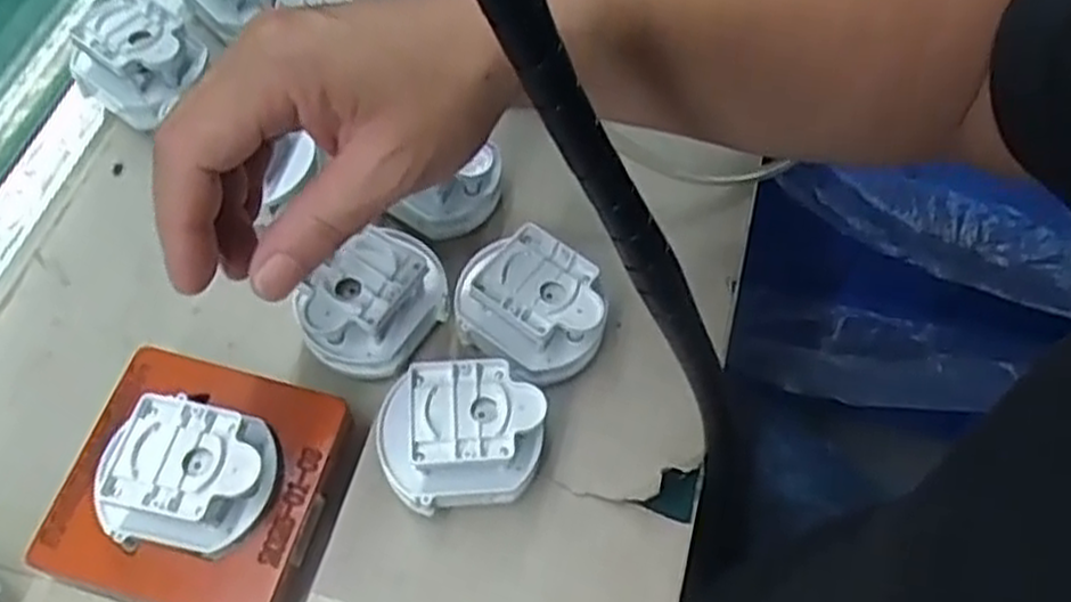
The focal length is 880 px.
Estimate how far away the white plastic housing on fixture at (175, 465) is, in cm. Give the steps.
Edge pixels: (94, 475), (278, 475)
True size: about 7.3 cm
Size in the image = 278 - 94 = 184 px
Depth = focal length * true size / size in the image = 880 * 7.3 / 184 = 34.9 cm
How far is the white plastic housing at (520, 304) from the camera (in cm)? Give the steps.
Edge pixels: (465, 265), (601, 344)
True size: about 7.3 cm
Size in the image = sqrt((601 - 465)^2 + (344 - 265)^2) = 157 px
Depth = focal length * true size / size in the image = 880 * 7.3 / 157 = 40.9 cm
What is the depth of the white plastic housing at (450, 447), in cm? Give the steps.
Edge pixels: (374, 432), (545, 432)
True size: about 7.3 cm
Size in the image = 545 - 374 = 171 px
Depth = focal length * true size / size in the image = 880 * 7.3 / 171 = 37.6 cm
